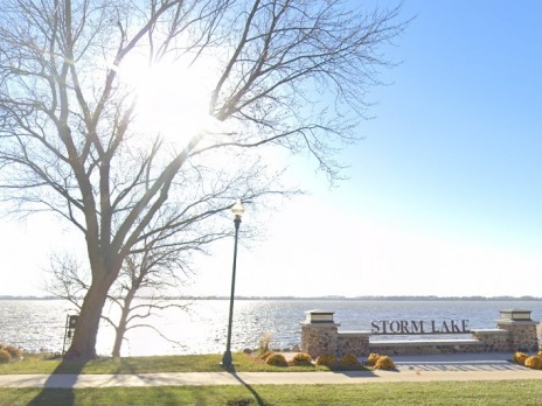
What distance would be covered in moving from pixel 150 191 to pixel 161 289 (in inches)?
556

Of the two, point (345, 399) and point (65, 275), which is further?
point (65, 275)

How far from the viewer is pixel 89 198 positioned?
1561cm

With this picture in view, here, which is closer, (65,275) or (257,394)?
(257,394)

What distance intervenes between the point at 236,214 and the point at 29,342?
130 ft

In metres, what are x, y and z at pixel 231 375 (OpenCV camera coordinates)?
(-0.94, 4.07, 12.53)

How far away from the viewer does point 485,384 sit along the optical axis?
11587mm

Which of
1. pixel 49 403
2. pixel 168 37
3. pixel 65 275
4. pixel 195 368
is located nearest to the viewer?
pixel 49 403

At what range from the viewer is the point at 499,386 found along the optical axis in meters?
11.3

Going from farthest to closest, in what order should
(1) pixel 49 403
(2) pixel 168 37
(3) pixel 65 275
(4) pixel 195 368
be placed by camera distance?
(3) pixel 65 275 > (2) pixel 168 37 > (4) pixel 195 368 > (1) pixel 49 403

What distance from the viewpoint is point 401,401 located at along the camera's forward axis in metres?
9.68

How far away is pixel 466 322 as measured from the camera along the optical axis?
786 inches

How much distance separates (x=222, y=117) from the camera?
55.6 feet

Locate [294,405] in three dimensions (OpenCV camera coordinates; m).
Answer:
(0.41, 3.54, 9.33)

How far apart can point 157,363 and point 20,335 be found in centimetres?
4736

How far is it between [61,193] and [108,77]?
381 cm

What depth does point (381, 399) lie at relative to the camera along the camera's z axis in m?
9.82

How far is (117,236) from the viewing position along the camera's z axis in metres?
15.5

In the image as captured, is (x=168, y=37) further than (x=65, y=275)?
No

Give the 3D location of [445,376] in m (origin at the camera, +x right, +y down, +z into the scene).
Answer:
(4.16, 4.16, 13.04)

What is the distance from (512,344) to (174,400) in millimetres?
13470

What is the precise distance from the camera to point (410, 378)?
1260 cm

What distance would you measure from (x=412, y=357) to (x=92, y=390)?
34.5ft
